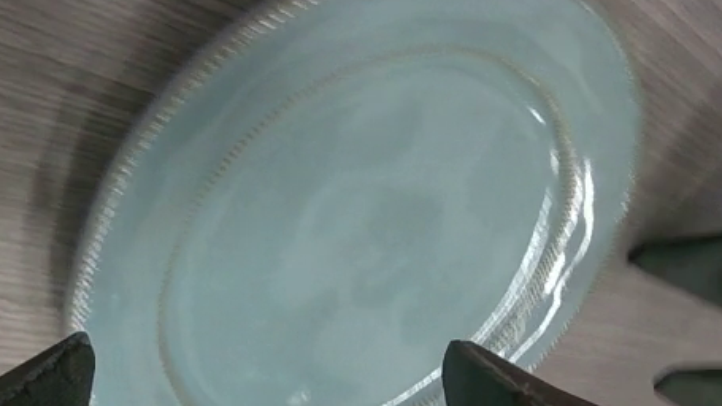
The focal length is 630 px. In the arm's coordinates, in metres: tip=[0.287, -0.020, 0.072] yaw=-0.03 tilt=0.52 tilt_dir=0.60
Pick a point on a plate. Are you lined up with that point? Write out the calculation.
Plate: at (365, 221)
Going straight down, the gripper lands at: (193, 234)
Offset right in the picture: about 0.063 m
Offset up in the picture: about -0.009 m (measured in the arm's xy plane; from this camera angle, the point appears above the landing spot)
Picture right, in the arm's axes = (cos(yaw), sin(yaw)) = (cos(-0.03), sin(-0.03)) = (1.000, -0.030)
Picture up, in the arm's axes = (-sin(yaw), cos(yaw)) = (0.030, 1.000)
Move = offset right * picture right + offset up * picture up = 0.063 * (1.000, -0.030) + (-0.009) * (0.030, 1.000) = (0.063, -0.011) m
Goal = tip + move = (0.287, -0.020) + (0.063, -0.011) = (0.350, -0.031) m
Distance to move = sqrt(0.063^2 + (-0.011)^2) = 0.064 m
Lined up (within 0.02 m)? 0.064 >= 0.02, so no
